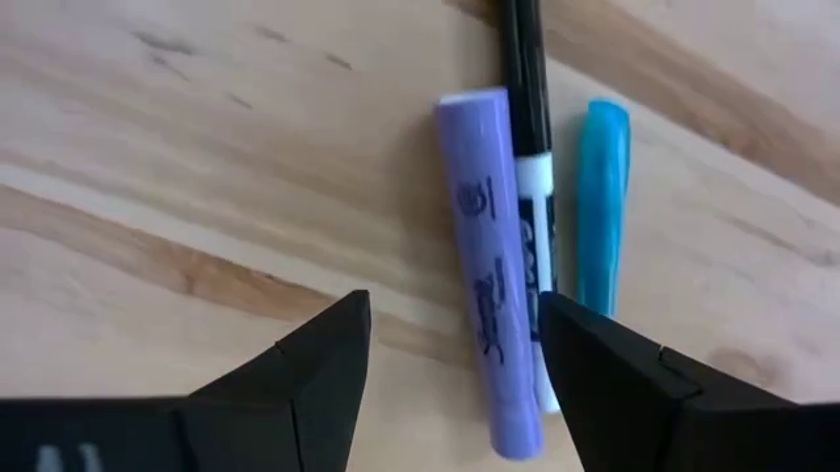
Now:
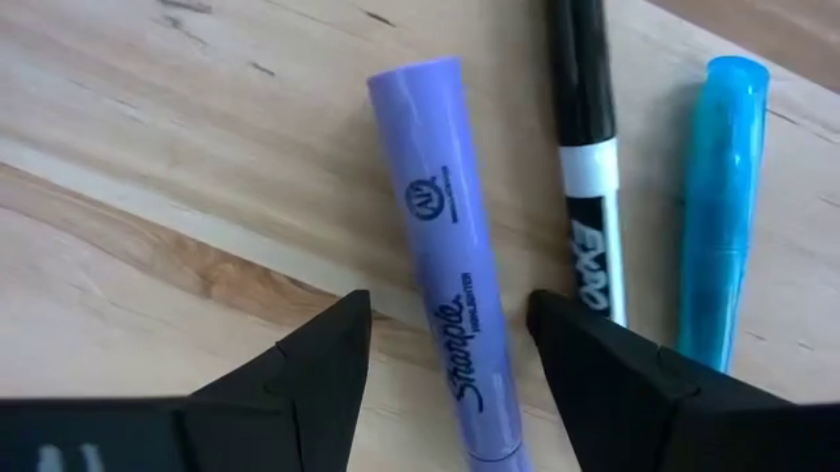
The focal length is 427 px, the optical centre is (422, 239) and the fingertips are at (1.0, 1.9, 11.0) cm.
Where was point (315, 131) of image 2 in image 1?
[286, 152]
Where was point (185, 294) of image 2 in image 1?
[172, 293]
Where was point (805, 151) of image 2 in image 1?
[655, 161]
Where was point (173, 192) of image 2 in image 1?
[159, 204]
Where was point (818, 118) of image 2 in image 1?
[663, 138]
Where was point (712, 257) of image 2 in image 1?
[599, 245]
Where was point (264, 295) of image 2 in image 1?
[243, 290]
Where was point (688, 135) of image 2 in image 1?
[577, 153]
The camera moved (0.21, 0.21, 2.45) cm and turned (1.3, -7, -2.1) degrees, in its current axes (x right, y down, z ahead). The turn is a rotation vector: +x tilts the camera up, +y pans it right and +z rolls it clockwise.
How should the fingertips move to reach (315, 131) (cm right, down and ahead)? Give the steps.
Same point in image 1: (286, 152)
Lens distortion: small
With the camera's turn undone = (286, 152) rotated by (-1.3, 7, 2.1) degrees = (345, 161)
Shift in x = 345 − 315 = 30 px
Pixels from centre = 345 − 422 = -77 px
Depth = (focal length × move right − pixels from centre × move ahead) ÷ shift = (427 × 0.21 − (-77) × 2.45) ÷ 30 = (89.67 − (-188.65)) ÷ 30 = 278.32 ÷ 30 = 9.3 cm
Right of the camera = (x − centre x) × depth ÷ focal length = (315 − 422) × 9.3 ÷ 427 = -2.3 cm
Down from the camera = (y − centre y) × depth ÷ focal length = (131 − 239) × 9.3 ÷ 427 = -2.4 cm
From the fingertips = (right, down, depth) − fingertips = (-2.3, -2.4, 9.3) − (1.0, 1.9, 11.0) = (-3.3, -4.3, -1.7) cm
Is that point where the fingertips would close? no
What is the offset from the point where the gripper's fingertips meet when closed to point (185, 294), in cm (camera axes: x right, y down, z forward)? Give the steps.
Same point in image 1: (172, 293)
Lens distortion: small
With the camera's turn undone = (172, 293) rotated by (-1.3, 7, 2.1) degrees = (235, 292)
Shift in x = 235 − 185 = 50 px
Pixels from centre = 235 − 422 = -187 px
Depth = (focal length × move right − pixels from centre × move ahead) ÷ shift = (427 × 0.21 − (-187) × 2.45) ÷ 50 = (89.67 − (-458.15)) ÷ 50 = 547.82 ÷ 50 = 11.0 cm
Right of the camera = (x − centre x) × depth ÷ focal length = (185 − 422) × 11.0 ÷ 427 = -6.1 cm
Down from the camera = (y − centre y) × depth ÷ focal length = (294 − 239) × 11.0 ÷ 427 = 1.4 cm
From the fingertips = (right, down, depth) − fingertips = (-6.1, 1.4, 11.0) − (1.0, 1.9, 11.0) = (-7.1, -0.5, 0.0) cm
Is that point where the fingertips would close? no
